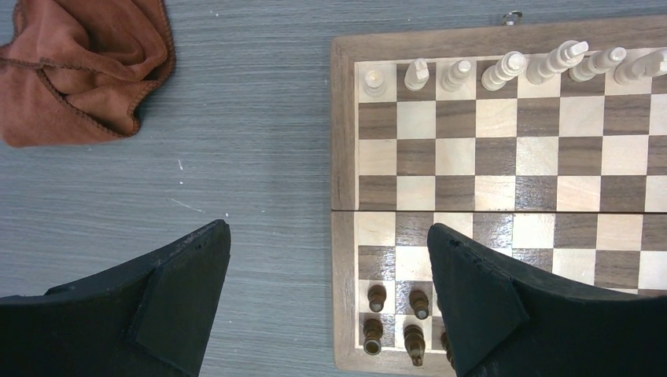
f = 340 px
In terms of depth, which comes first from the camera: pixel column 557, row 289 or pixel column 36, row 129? pixel column 557, row 289
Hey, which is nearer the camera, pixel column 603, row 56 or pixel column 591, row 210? pixel column 603, row 56
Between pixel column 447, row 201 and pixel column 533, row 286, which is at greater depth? pixel column 447, row 201
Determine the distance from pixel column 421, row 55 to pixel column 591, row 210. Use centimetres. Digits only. 17.7
